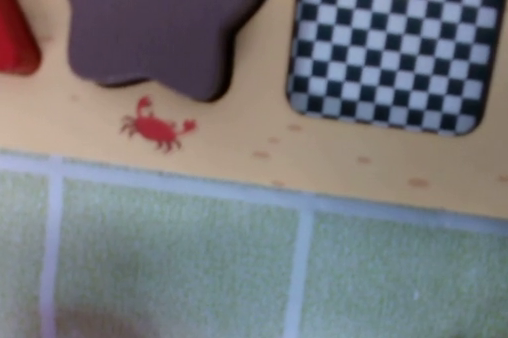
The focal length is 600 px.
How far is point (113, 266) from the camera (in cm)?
12.7
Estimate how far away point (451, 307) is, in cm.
12.9
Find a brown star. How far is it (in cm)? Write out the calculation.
Location: (169, 40)
Endpoints: (69, 48), (232, 48)
Span in pixels = 232 − 69 = 163 px
True span ≈ 2.8 cm
Distance = focal length × true span / span in pixels = 600 × 2.8 / 163 = 10.3 cm
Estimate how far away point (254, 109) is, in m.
0.111
